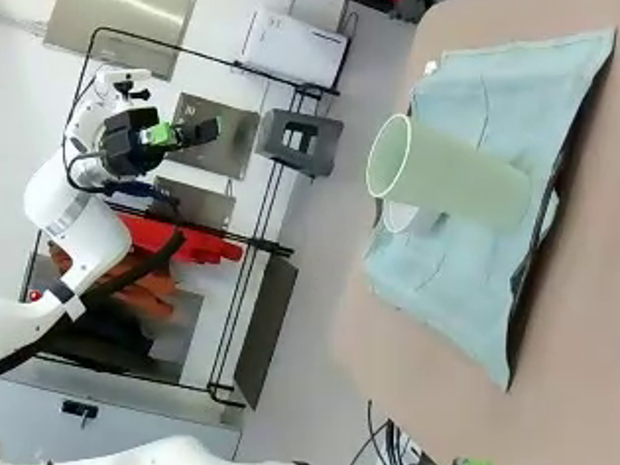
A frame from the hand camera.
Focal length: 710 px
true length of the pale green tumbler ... 175 mm
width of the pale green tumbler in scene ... 72 mm
